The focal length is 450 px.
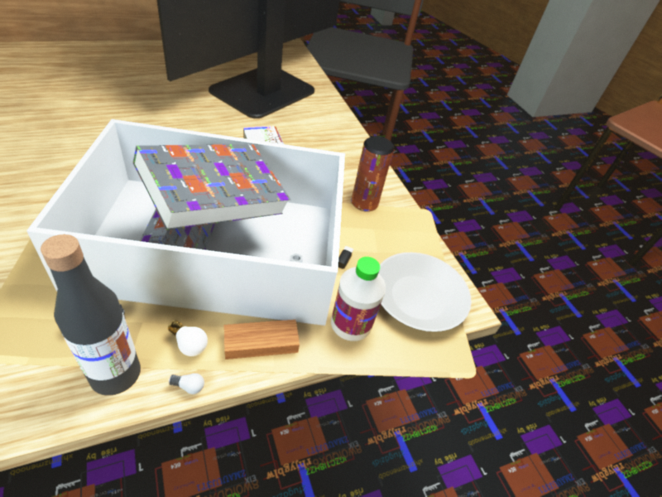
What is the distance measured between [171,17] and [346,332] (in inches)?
24.68

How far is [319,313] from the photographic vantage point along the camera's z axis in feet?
2.071

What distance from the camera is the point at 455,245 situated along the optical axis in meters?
1.816

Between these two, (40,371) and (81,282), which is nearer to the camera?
(81,282)

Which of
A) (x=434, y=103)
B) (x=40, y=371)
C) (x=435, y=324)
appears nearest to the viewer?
(x=40, y=371)

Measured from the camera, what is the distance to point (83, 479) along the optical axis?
107.5cm

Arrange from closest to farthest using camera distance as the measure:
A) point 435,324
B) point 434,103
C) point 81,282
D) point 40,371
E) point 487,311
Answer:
point 81,282, point 40,371, point 435,324, point 487,311, point 434,103

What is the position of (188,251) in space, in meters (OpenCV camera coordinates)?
(-0.177, 0.004, 0.556)

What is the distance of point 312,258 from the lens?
0.734 m

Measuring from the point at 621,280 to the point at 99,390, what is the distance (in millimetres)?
1925

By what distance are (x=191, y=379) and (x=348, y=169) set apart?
536 mm

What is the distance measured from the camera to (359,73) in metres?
1.733

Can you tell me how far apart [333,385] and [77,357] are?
93.7 centimetres

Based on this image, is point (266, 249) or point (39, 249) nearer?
point (39, 249)

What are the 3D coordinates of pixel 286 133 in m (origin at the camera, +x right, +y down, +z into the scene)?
(-0.097, -0.250, 0.980)

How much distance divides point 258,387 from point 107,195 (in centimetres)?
40.9

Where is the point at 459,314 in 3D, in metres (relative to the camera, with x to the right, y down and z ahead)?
(0.194, 0.099, 0.675)

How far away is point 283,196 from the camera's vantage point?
0.659m

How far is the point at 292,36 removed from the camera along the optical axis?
3.478 ft

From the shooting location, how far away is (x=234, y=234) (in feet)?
2.449

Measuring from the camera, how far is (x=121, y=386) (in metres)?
0.536

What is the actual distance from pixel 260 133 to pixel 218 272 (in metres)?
0.340

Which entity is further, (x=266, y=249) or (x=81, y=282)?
(x=266, y=249)
